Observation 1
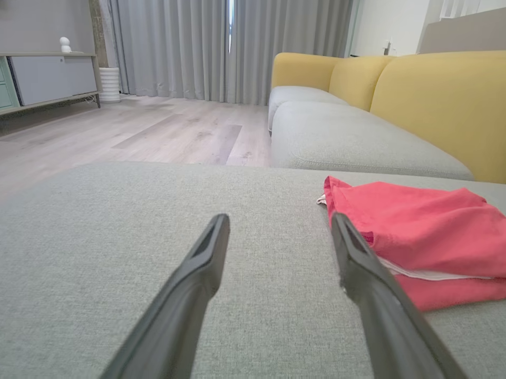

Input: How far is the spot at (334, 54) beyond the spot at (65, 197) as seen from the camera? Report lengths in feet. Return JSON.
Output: {"estimate_ft": 9.6}
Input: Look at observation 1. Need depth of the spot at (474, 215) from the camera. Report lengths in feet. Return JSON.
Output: {"estimate_ft": 0.8}
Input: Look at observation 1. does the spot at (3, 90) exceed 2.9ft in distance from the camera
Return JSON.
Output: {"estimate": true}
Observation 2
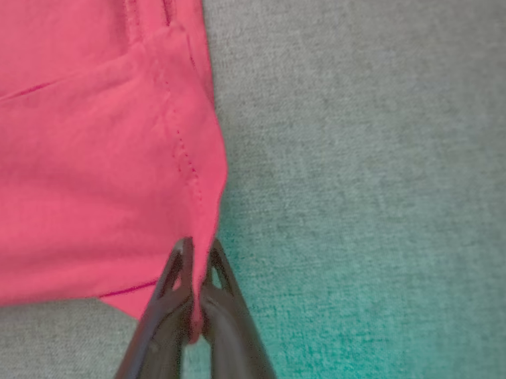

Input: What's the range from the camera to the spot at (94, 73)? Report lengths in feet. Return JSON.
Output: {"estimate_ft": 0.4}
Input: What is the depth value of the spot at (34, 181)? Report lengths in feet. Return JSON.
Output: {"estimate_ft": 0.4}
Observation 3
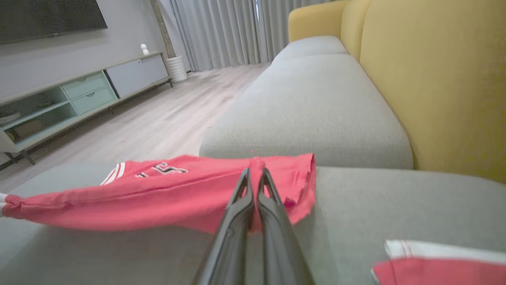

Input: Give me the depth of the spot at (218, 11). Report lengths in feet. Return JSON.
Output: {"estimate_ft": 10.0}
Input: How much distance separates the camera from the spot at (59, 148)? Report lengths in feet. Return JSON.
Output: {"estimate_ft": 5.4}
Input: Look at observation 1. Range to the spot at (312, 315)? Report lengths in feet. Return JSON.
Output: {"estimate_ft": 0.6}
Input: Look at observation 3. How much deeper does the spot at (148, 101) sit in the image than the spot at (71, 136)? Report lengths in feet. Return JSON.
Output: {"estimate_ft": 1.9}
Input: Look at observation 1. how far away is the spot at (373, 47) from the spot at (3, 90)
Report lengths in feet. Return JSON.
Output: {"estimate_ft": 9.3}
